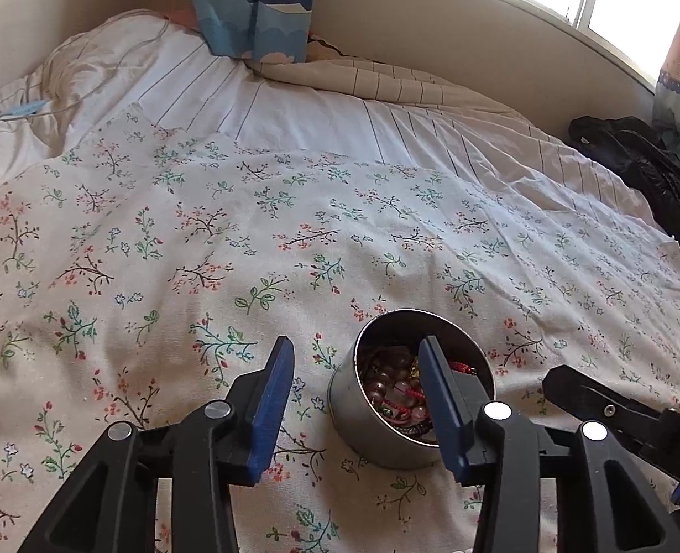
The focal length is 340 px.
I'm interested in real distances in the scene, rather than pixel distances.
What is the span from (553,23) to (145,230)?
122.5cm

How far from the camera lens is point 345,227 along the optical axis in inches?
13.01

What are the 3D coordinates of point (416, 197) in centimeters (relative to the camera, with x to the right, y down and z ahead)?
(10.2, -10.7, 44.3)

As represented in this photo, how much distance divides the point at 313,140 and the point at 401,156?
148 millimetres

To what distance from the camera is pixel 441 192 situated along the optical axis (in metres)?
0.458

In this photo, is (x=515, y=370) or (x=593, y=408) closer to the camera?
(x=593, y=408)

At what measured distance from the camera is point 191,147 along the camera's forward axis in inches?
16.27

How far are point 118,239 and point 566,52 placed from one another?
1.273 m

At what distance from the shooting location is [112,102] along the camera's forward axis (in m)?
0.384

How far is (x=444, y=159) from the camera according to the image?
574mm

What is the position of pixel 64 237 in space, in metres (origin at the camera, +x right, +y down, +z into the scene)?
(-0.267, -0.033, 0.249)

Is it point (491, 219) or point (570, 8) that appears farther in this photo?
point (570, 8)

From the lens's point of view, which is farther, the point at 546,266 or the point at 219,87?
the point at 219,87

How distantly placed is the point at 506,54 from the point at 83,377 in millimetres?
1189

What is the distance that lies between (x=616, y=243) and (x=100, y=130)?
0.854 metres

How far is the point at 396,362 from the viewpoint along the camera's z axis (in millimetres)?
230

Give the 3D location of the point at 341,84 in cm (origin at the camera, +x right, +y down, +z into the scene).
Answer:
(0.1, -44.8, 70.8)

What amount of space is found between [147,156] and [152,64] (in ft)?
0.725

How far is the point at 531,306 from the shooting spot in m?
0.279

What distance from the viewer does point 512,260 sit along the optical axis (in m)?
0.349

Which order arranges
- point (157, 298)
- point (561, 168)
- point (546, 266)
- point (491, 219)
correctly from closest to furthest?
point (157, 298) < point (546, 266) < point (491, 219) < point (561, 168)

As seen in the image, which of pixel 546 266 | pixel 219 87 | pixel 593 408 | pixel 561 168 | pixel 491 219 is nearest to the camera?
pixel 593 408

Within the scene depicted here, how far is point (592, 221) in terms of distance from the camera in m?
0.494
